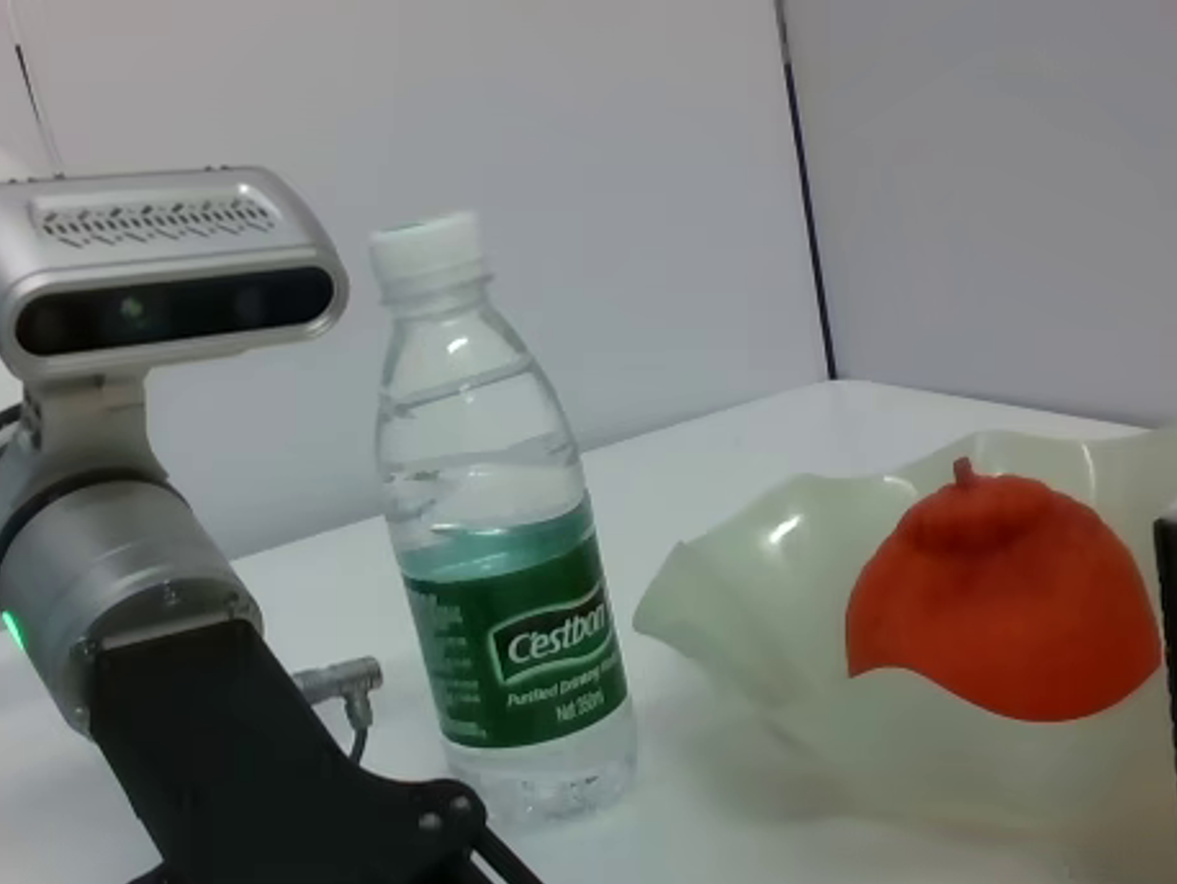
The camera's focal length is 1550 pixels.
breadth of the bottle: 2.3 inches
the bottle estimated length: 6.9 inches
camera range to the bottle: 17.0 inches
